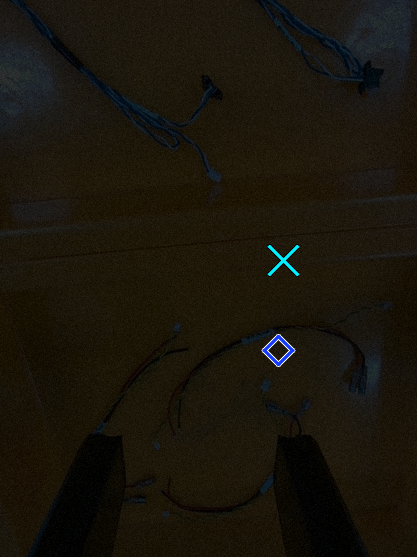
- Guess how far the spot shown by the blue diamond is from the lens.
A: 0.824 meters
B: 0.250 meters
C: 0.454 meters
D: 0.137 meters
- B: 0.250 meters
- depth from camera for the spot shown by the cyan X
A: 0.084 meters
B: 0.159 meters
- B: 0.159 meters
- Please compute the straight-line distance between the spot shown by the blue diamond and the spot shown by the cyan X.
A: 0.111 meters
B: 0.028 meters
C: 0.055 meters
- A: 0.111 meters
